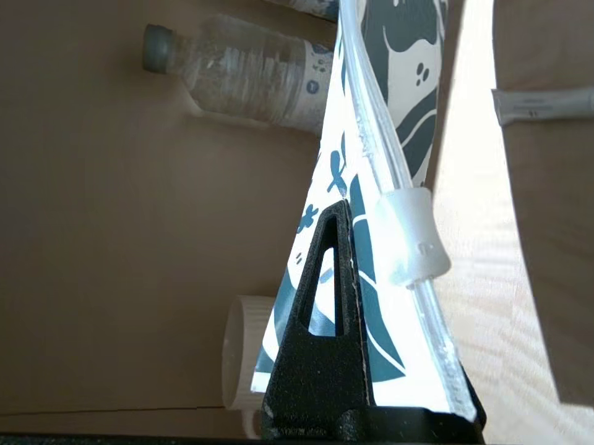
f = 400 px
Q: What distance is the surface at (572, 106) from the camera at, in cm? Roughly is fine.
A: 16 centimeters
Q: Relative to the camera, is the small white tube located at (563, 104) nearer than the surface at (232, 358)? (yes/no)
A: Yes
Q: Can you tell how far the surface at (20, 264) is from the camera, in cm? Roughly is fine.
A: 34 centimeters
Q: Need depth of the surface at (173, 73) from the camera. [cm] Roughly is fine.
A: 30 centimeters
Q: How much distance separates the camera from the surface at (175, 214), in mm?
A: 370 millimeters
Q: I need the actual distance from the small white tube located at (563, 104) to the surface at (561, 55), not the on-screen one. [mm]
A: 32 millimeters
